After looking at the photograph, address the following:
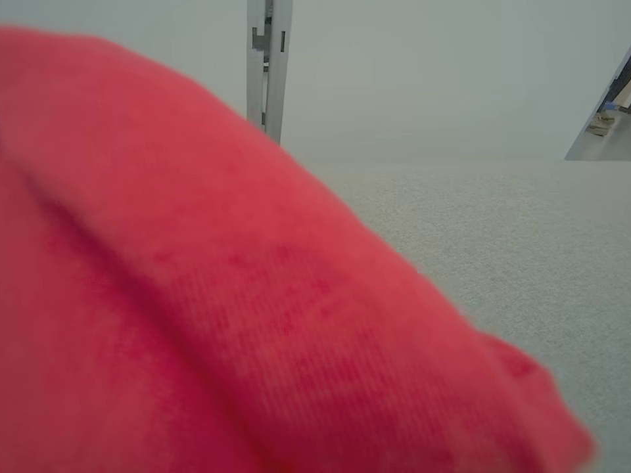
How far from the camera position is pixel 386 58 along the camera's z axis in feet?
2.267

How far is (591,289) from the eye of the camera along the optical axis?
34.8 centimetres

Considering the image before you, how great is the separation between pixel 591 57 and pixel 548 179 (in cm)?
52.3

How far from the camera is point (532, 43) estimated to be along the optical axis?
0.765 meters

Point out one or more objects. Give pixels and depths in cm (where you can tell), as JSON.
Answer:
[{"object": "seat", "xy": [560, 250], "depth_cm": 39.9}, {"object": "garment", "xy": [133, 295]}]

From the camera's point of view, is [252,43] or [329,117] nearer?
[252,43]

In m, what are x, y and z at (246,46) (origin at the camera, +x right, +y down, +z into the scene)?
(-0.131, -0.361, 0.599)

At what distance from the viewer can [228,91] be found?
0.637 m

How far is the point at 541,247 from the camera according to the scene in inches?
15.55

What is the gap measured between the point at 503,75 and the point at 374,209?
0.651 m

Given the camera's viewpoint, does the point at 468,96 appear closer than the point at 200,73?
No

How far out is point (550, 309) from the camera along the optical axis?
0.312 m

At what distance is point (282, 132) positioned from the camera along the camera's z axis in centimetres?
72.6

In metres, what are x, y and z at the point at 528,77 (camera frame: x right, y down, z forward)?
(0.526, -0.392, 0.821)

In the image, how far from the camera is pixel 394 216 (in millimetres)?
393

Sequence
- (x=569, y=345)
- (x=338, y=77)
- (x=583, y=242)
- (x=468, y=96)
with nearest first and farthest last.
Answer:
1. (x=569, y=345)
2. (x=583, y=242)
3. (x=338, y=77)
4. (x=468, y=96)

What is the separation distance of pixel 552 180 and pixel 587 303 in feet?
1.099

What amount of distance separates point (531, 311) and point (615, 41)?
3.111ft
